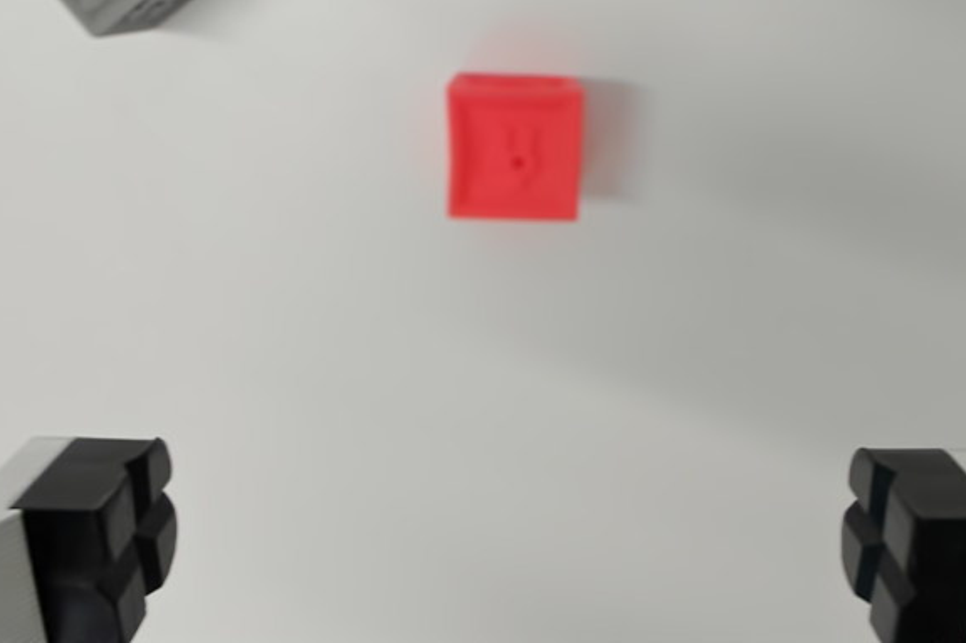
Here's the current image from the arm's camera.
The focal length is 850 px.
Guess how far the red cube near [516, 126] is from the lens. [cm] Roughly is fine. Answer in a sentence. Measured from the camera, the red cube near [516, 126] is 34 cm away.
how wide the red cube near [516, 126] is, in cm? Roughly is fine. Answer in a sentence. The true width of the red cube near [516, 126] is 5 cm.
